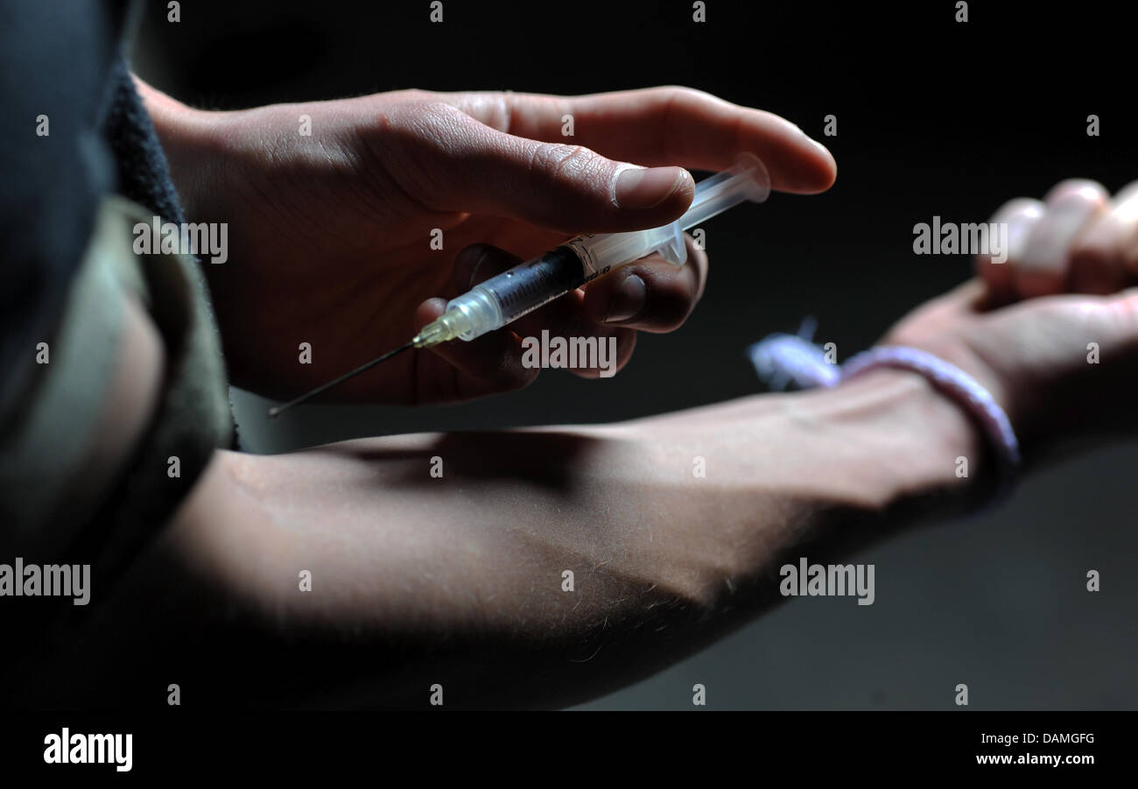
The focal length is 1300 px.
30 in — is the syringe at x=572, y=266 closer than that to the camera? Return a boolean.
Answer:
true
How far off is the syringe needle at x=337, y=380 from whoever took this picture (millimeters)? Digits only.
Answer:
289
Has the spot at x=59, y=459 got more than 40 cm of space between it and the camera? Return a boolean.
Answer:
false
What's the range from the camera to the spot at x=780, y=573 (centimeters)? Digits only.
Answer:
36.0
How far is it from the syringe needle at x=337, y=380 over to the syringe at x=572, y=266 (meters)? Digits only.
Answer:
0.066
